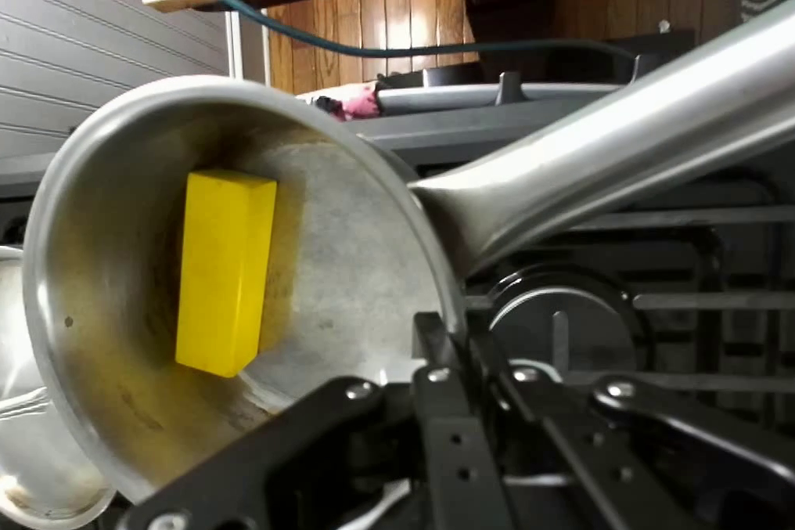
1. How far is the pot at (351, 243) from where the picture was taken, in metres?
approximately 0.22 m
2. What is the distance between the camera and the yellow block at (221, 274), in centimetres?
approximately 22 cm
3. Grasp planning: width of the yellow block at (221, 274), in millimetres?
approximately 33 mm
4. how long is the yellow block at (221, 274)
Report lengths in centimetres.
approximately 8 cm
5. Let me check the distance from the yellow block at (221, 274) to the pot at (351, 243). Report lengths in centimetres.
approximately 5 cm
